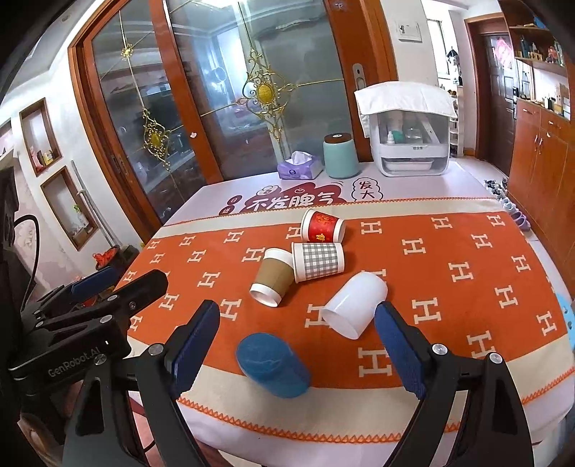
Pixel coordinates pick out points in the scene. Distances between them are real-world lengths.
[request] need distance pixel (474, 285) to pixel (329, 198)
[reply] approximately 44.7 centimeters
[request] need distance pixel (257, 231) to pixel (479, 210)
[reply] approximately 60.7 centimeters
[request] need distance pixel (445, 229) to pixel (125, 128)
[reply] approximately 169.0 centimeters
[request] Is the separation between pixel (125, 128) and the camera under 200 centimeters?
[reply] yes
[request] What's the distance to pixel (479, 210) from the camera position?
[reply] approximately 43.2 centimeters
